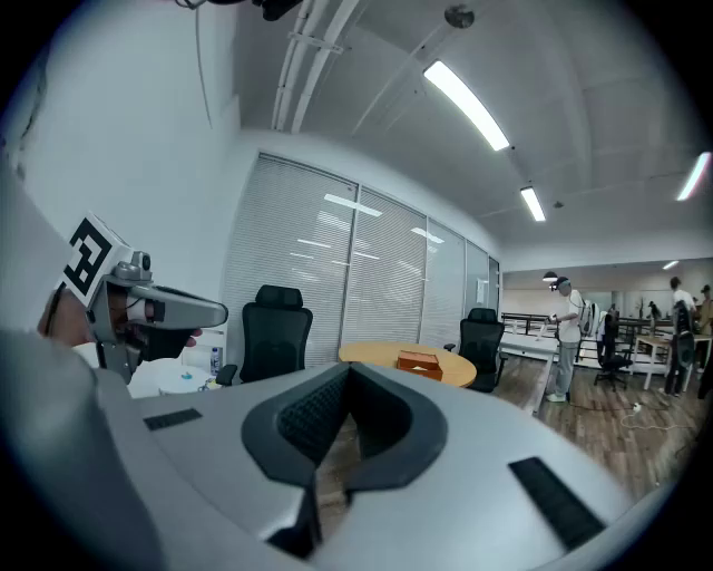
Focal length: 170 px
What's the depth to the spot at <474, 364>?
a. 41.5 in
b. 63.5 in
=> b
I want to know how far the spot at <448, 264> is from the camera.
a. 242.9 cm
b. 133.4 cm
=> a
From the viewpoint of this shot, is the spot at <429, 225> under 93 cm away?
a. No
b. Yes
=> a
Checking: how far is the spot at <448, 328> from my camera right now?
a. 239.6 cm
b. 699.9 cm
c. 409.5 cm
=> a
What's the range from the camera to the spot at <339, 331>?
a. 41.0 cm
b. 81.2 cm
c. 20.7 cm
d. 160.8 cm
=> d
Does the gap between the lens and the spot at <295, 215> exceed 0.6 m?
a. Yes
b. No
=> a
